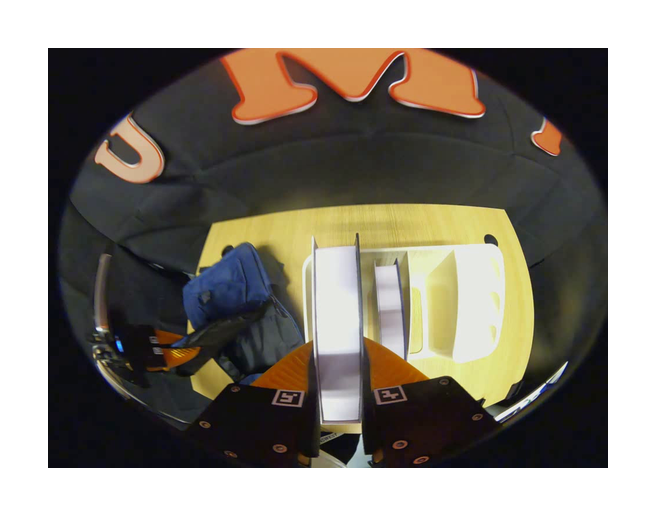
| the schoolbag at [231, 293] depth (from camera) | 40.1 cm |
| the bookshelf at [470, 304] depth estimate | 23.4 cm |
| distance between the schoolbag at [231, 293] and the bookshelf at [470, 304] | 49.7 cm |
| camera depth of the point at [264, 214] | 57.5 cm |
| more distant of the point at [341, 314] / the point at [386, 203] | The point at [386, 203] |
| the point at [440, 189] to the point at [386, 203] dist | 16.5 cm |
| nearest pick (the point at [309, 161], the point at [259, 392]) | The point at [259, 392] |
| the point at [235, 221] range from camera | 61.7 cm |
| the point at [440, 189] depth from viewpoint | 39.6 cm |
